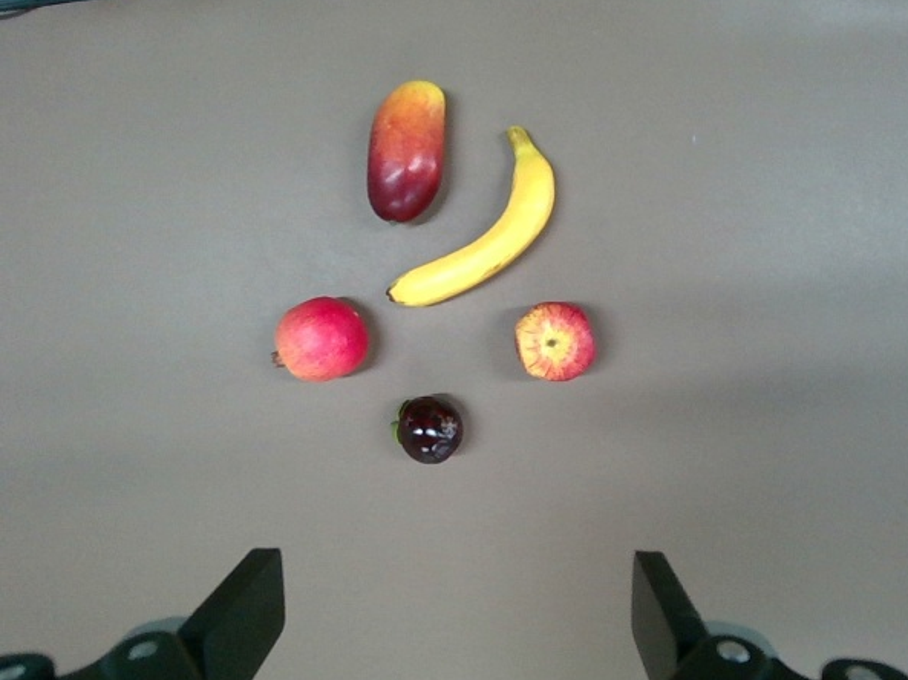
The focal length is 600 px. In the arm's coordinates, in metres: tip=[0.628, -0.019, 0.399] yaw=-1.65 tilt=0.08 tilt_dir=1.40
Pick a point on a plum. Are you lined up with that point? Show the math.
Plum: pixel (431, 428)
Where the gripper would land: (518, 387)
Offset right in the picture ≈ -0.076 m
Offset up in the picture ≈ -0.028 m
Picture right, in the arm's axes = (cos(yaw), sin(yaw)) = (cos(-1.65), sin(-1.65)) = (-0.079, -0.997)
Picture up, in the arm's axes = (-sin(yaw), cos(yaw)) = (0.997, -0.079)
Move = offset right × picture right + offset up × picture up = -0.076 × (-0.079, -0.997) + (-0.028) × (0.997, -0.079) = (-0.022, 0.078) m
Goal = tip + move = (0.628, -0.019) + (-0.022, 0.078) = (0.606, 0.059) m
Length of the move = √((-0.022)² + 0.078²) = 0.081 m
Lined up (within 0.02 m)? 0.081 ≥ 0.02, so no
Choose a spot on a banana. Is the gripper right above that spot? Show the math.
Banana: pixel (483, 244)
Where the gripper would land: (518, 387)
Offset right in the picture ≈ -0.026 m
Offset up in the picture ≈ 0.131 m
Picture right, in the arm's axes = (cos(yaw), sin(yaw)) = (cos(-1.65), sin(-1.65)) = (-0.079, -0.997)
Picture up, in the arm's axes = (-sin(yaw), cos(yaw)) = (0.997, -0.079)
Move = offset right × picture right + offset up × picture up = -0.026 × (-0.079, -0.997) + 0.131 × (0.997, -0.079) = (0.133, 0.016) m
Goal = tip + move = (0.628, -0.019) + (0.133, 0.016) = (0.761, -0.003) m
Length of the move = √(0.133² + 0.016²) = 0.134 m
Lined up (within 0.02 m)? 0.134 ≥ 0.02, so no
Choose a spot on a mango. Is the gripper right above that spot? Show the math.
Mango: pixel (406, 150)
Where the gripper would land: (518, 387)
Offset right in the picture ≈ -0.087 m
Offset up in the picture ≈ 0.208 m
Picture right, in the arm's axes = (cos(yaw), sin(yaw)) = (cos(-1.65), sin(-1.65)) = (-0.079, -0.997)
Picture up, in the arm's axes = (-sin(yaw), cos(yaw)) = (0.997, -0.079)
Move = offset right × picture right + offset up × picture up = -0.087 × (-0.079, -0.997) + 0.208 × (0.997, -0.079) = (0.214, 0.070) m
Goal = tip + move = (0.628, -0.019) + (0.214, 0.070) = (0.842, 0.051) m
Length of the move = √(0.214² + 0.070²) = 0.225 m
Lined up (within 0.02 m)? 0.225 ≥ 0.02, so no
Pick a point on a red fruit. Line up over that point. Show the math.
Red fruit: pixel (323, 336)
Where the gripper would land: (518, 387)
Offset right in the picture ≈ -0.163 m
Offset up in the picture ≈ 0.055 m
Picture right, in the arm's axes = (cos(yaw), sin(yaw)) = (cos(-1.65), sin(-1.65)) = (-0.079, -0.997)
Picture up, in the arm's axes = (-sin(yaw), cos(yaw)) = (0.997, -0.079)
Move = offset right × picture right + offset up × picture up = -0.163 × (-0.079, -0.997) + 0.055 × (0.997, -0.079) = (0.068, 0.158) m
Goal = tip + move = (0.628, -0.019) + (0.068, 0.158) = (0.696, 0.139) m
Length of the move = √(0.068² + 0.158²) = 0.172 m
Lined up to begin with (within 0.02 m)? 0.172 ≥ 0.02, so no
